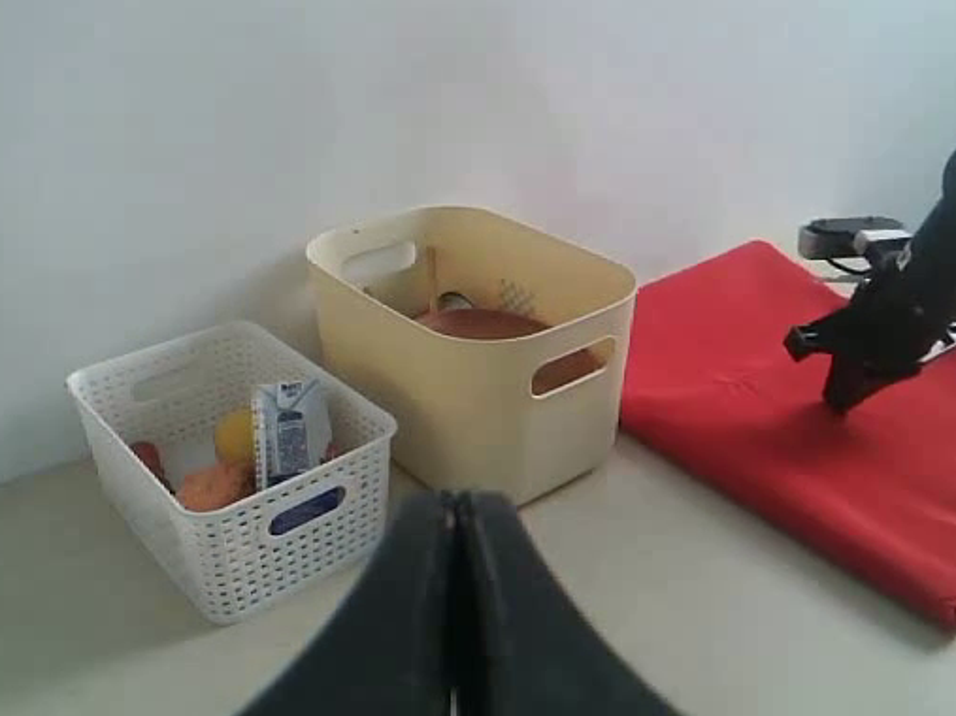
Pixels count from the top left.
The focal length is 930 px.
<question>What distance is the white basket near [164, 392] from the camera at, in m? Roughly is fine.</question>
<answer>0.70 m</answer>
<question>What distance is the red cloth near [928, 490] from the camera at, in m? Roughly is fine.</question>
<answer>0.64 m</answer>
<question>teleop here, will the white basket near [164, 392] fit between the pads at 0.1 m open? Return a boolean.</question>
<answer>false</answer>
